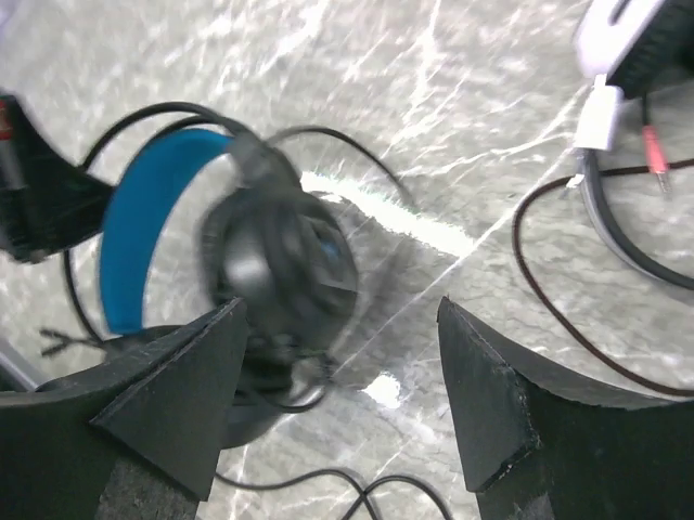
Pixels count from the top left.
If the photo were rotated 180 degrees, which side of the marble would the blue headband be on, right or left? Right
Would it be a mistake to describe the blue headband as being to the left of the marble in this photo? No
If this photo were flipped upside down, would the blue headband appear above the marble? Yes
